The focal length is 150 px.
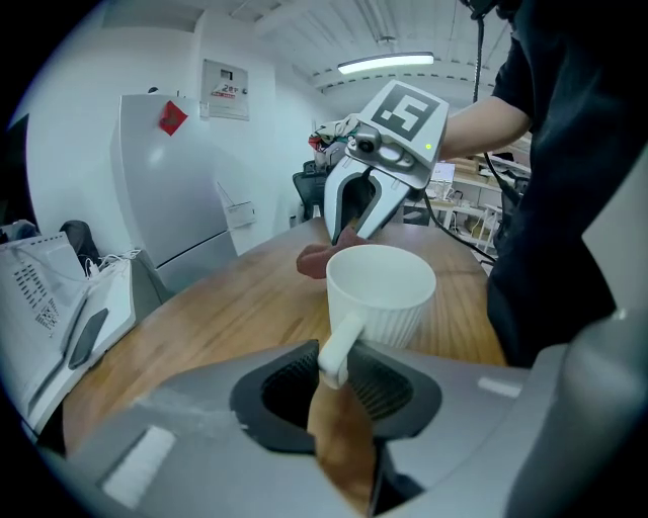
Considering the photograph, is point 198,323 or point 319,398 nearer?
point 319,398

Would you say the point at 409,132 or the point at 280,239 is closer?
the point at 409,132

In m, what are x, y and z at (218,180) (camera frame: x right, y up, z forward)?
(-0.896, 0.667, 1.019)

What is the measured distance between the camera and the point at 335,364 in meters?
0.08

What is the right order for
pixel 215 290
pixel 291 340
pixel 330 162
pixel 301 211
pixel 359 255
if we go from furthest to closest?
1. pixel 301 211
2. pixel 330 162
3. pixel 215 290
4. pixel 291 340
5. pixel 359 255

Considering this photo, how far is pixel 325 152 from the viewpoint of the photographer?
73.0 centimetres

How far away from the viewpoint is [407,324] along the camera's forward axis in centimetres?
9.7

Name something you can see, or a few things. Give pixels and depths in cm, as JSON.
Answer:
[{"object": "mug handle", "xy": [339, 348], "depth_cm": 9.0}]

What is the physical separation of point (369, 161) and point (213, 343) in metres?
0.31

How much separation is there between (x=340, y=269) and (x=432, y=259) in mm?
294

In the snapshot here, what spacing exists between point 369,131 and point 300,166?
2193mm

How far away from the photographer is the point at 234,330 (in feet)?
0.61

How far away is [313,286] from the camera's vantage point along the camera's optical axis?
262mm

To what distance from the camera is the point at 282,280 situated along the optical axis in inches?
11.19

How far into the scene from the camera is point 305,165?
1.37 m

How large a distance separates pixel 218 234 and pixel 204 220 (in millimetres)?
135

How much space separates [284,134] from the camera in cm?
150.4

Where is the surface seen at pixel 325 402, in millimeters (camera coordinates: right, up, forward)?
(-1, -129, 110)
